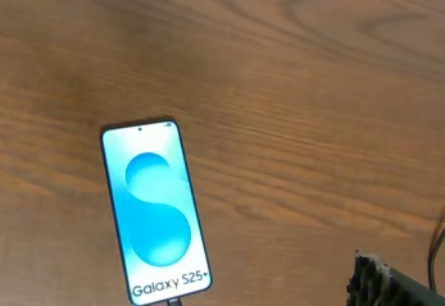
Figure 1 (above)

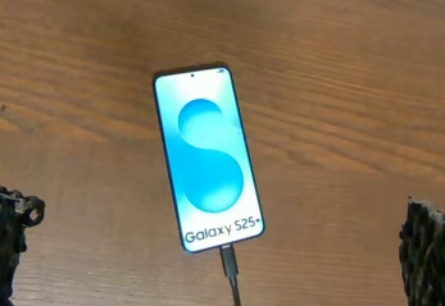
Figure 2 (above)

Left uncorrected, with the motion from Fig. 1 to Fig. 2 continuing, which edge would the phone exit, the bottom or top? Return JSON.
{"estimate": "top"}
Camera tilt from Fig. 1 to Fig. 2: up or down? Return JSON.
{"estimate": "down"}
